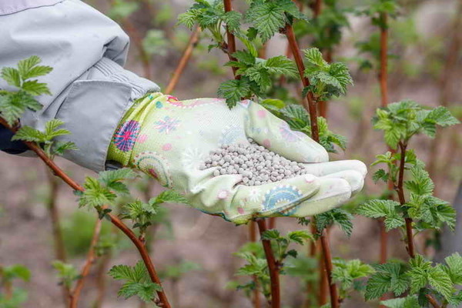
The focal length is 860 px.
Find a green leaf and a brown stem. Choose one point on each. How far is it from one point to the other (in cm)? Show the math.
Green leaf: pixel (383, 212), depth ~ 68.8 cm
Brown stem: pixel (408, 219), depth ~ 68.5 cm
Gap across the image ~ 2.0 cm
Depth gap = 68.8 - 68.5 = 0.3 cm
Total distance = sqrt(gap across the image**2 + depth gap**2) = sqrt(2.0**2 + 0.3**2) = 2.0 cm
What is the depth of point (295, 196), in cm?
68.1
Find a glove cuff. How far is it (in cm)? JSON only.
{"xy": [132, 128], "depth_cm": 74.5}
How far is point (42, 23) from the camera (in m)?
0.743
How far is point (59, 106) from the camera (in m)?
0.738
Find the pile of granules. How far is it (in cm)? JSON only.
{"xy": [252, 164], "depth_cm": 71.8}
